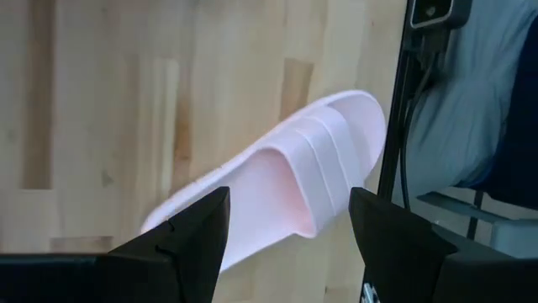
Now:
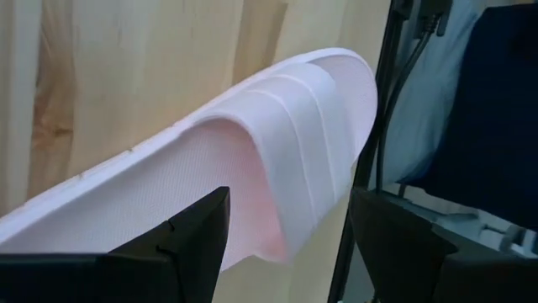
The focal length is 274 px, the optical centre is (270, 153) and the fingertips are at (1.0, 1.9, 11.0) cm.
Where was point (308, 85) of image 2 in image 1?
[325, 124]
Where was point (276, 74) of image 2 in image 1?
[305, 115]
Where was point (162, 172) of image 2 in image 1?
[239, 180]
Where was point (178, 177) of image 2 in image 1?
[248, 182]
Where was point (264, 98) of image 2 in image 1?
[296, 134]
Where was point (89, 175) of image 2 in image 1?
[199, 182]
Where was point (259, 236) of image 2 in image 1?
[298, 221]
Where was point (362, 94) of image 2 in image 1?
[373, 123]
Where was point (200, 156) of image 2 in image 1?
[260, 172]
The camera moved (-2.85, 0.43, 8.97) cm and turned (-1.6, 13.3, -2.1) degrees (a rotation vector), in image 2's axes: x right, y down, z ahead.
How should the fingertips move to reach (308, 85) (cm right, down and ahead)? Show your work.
In image 1: (325, 124)
Lens distortion: small
With the camera's turn undone = (325, 124) rotated by (1.6, -13.3, 2.1) degrees = (262, 118)
Disparity in x = 262 − 308 = -46 px
Pixels from centre = 262 − 270 = -8 px
Depth = (focal length × move right − pixels from centre × move ahead) / disparity = (274 × (-2.85) − (-8) × 8.97) / (-46) = (-780.9 − (-71.76)) / (-46) = -709.14 / (-46) = 15.4 cm
Right of the camera = (x − centre x) × depth / focal length = (308 − 270) × 15.4 / 274 = 2.1 cm
Down from the camera = (y − centre y) × depth / focal length = (85 − 153) × 15.4 / 274 = -3.8 cm
From the fingertips = (right, down, depth) − fingertips = (2.1, -3.8, 15.4) − (1.0, 1.9, 11.0) = (1.1, -5.7, 4.4) cm
Between the fingers? no
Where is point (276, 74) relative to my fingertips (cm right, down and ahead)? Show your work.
In image 1: (305, 115)
Lens distortion: small
With the camera's turn undone = (305, 115) rotated by (1.6, -13.3, 2.1) degrees = (243, 107)
Disparity in x = 243 − 276 = -33 px
Pixels from centre = 243 − 270 = -27 px
Depth = (focal length × move right − pixels from centre × move ahead) / disparity = (274 × (-2.85) − (-27) × 8.97) / (-33) = (-780.9 − (-242.19)) / (-33) = -538.71 / (-33) = 16.3 cm
Right of the camera = (x − centre x) × depth / focal length = (276 − 270) × 16.3 / 274 = 0.4 cm
Down from the camera = (y − centre y) × depth / focal length = (74 − 153) × 16.3 / 274 = -4.7 cm
From the fingertips = (right, down, depth) − fingertips = (0.4, -4.7, 16.3) − (1.0, 1.9, 11.0) = (-0.6, -6.6, 5.3) cm
Between the fingers? no
